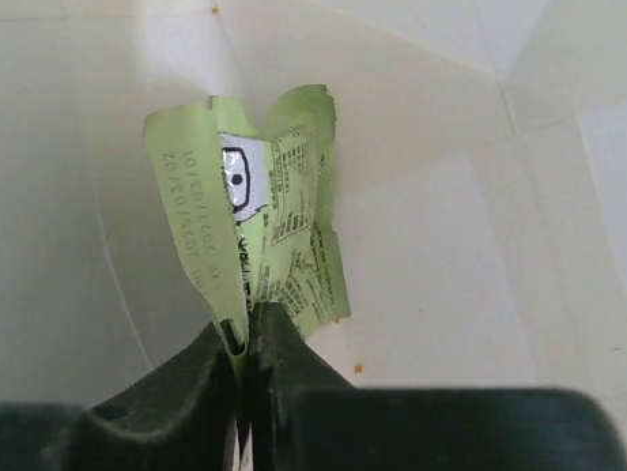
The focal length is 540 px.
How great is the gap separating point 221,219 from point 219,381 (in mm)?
33

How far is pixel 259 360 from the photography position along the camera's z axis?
10.5 centimetres

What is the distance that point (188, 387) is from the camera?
0.083 meters

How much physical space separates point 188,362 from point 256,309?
3.5cm

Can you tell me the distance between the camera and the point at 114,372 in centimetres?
14.5

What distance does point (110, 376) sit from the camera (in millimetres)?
144

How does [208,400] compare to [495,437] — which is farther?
[208,400]

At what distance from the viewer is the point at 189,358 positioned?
97 mm

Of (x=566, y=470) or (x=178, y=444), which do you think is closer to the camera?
(x=566, y=470)

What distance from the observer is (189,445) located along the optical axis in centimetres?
6.6

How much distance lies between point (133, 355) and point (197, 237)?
5.8cm

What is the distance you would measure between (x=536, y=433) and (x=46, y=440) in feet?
0.099

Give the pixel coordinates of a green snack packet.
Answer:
[271, 213]

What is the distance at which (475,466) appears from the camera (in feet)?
0.105

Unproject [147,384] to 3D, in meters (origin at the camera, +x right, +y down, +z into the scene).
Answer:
(-0.027, 0.024, 0.084)

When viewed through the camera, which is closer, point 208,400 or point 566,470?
point 566,470

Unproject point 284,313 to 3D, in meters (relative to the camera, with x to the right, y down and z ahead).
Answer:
(-0.007, 0.019, 0.130)

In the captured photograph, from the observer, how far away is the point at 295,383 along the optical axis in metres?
0.086
